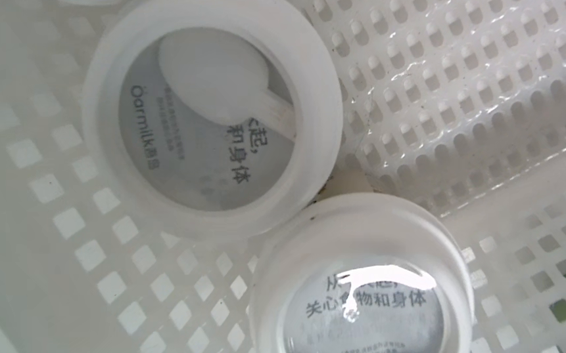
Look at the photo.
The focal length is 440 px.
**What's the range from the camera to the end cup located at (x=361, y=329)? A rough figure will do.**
0.14 m

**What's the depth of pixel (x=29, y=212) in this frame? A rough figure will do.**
0.12 m

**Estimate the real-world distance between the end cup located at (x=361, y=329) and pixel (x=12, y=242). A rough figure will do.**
0.10 m

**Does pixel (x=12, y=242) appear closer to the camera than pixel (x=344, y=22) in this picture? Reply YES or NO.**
YES

